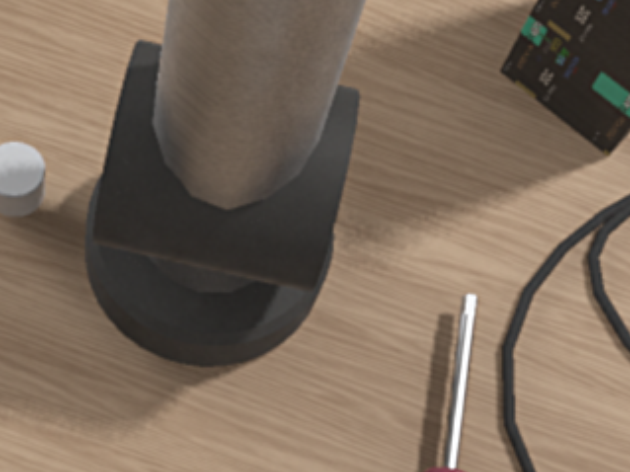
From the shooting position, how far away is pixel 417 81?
0.761m

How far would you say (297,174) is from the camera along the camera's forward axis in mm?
584

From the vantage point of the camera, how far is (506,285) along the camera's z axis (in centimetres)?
72.4

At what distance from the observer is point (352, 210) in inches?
28.63

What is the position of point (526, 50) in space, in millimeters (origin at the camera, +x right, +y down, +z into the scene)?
(99, -87, 744)

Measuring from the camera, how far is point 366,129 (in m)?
0.746

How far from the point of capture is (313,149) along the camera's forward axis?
1.917 ft

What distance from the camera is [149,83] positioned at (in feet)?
1.926

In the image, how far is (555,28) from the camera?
718 mm

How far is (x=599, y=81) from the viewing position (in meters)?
0.724
